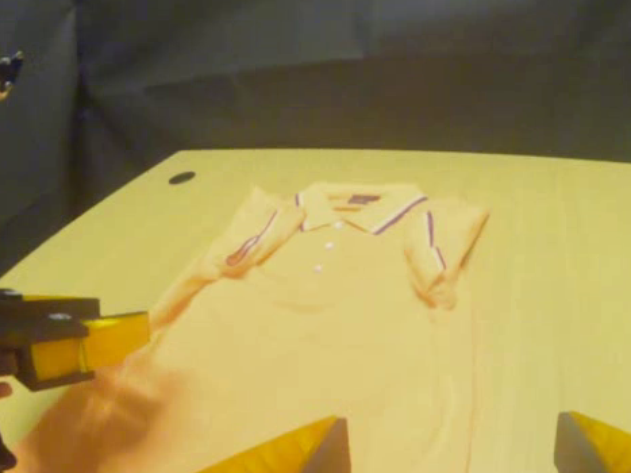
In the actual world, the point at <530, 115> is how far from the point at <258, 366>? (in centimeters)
57.7 centimeters.
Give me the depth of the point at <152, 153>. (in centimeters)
104.4 centimeters.
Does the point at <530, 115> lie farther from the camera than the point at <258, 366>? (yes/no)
Yes.
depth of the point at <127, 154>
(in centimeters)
107.2 centimeters.
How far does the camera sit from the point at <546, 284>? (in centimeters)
36.8 centimeters.
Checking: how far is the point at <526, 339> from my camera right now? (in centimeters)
31.5 centimeters.
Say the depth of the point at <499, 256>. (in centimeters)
42.5 centimeters.
